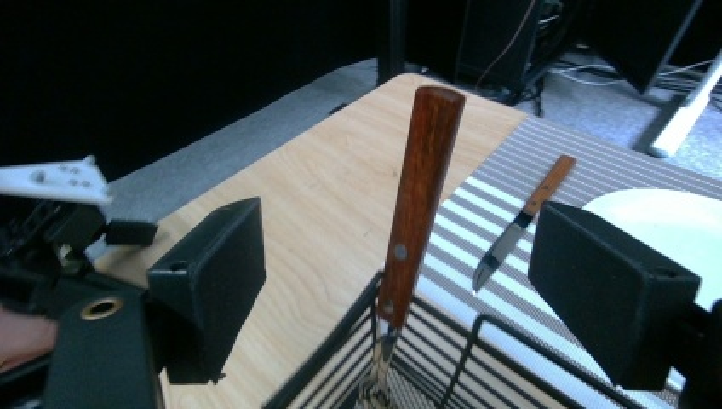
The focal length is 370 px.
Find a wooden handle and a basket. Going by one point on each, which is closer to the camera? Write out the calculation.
Wooden handle: at (436, 111), depth ≈ 11.7 cm
Basket: at (457, 372), depth ≈ 17.1 cm
Comparison: 11.7 < 17.1
Closer to the camera: wooden handle
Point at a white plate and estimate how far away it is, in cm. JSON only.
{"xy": [670, 218], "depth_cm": 33.3}
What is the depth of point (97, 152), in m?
1.031
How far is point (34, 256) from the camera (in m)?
0.225
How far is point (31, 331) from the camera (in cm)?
23.6
